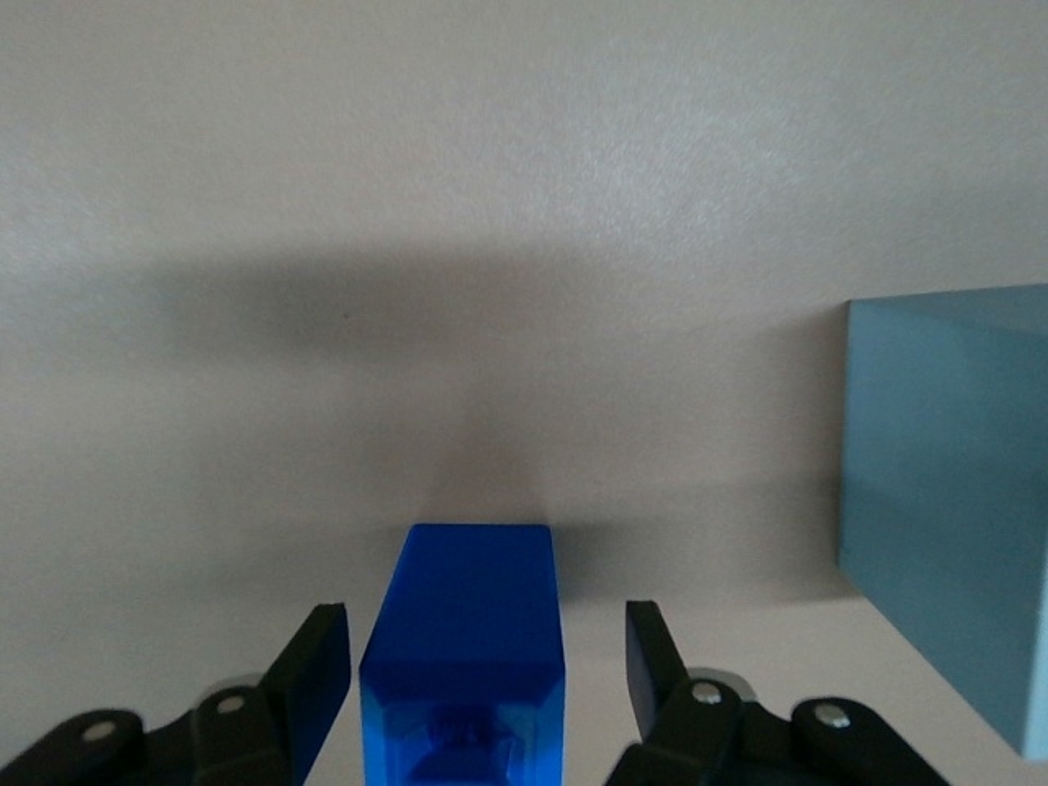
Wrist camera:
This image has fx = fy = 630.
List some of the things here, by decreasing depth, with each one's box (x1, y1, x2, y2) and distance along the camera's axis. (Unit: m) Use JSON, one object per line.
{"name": "blue block", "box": [840, 285, 1048, 760], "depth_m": 0.146}
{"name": "blue block", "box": [360, 524, 565, 786], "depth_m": 0.122}

